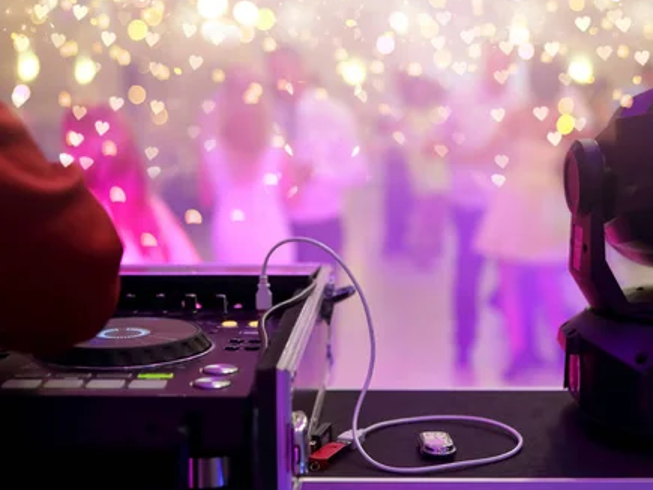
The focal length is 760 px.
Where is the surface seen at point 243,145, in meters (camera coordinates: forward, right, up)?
(1.55, -0.17, 0.20)

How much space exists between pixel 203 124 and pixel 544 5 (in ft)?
2.37

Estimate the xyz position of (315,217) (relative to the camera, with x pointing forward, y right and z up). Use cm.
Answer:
(156, -2, 6)

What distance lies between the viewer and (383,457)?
1022 mm

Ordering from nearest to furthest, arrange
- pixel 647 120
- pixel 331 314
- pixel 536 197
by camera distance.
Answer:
1. pixel 647 120
2. pixel 331 314
3. pixel 536 197

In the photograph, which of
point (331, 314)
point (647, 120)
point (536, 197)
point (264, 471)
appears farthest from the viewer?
point (536, 197)

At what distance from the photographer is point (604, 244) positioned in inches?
41.8

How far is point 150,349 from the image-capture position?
2.77ft

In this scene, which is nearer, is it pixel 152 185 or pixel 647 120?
pixel 647 120

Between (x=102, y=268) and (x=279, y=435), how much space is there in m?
0.23

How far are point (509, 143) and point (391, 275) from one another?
0.36m

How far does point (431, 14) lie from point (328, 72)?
236mm

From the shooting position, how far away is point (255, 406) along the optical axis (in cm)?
72

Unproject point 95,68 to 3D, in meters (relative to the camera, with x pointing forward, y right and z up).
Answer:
(1.57, -0.48, 0.36)

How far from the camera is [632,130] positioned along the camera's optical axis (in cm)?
102

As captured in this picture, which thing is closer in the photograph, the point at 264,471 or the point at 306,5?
the point at 264,471

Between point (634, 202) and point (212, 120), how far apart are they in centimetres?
86

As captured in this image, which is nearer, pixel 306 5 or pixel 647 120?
pixel 647 120

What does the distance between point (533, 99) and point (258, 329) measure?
839 mm

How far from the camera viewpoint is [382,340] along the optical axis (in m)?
1.60

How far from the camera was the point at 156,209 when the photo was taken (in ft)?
5.17

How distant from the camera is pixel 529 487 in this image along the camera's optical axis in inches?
36.2

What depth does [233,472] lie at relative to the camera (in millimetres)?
752
